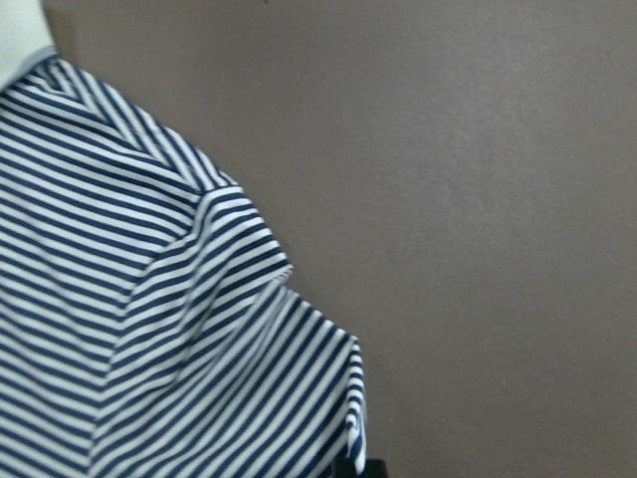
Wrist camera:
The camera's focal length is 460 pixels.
(1) Please report the distance between the lens and the spot at pixel (161, 248).
A. 20 centimeters B. 10 centimeters
Solution: A. 20 centimeters
(2) Please report the distance between the lens and the spot at pixel (469, 412).
A. 37 centimeters B. 19 centimeters
Solution: B. 19 centimeters
(3) Please report the distance between the lens and the spot at pixel (379, 411).
A. 19 centimeters B. 40 centimeters
Solution: A. 19 centimeters
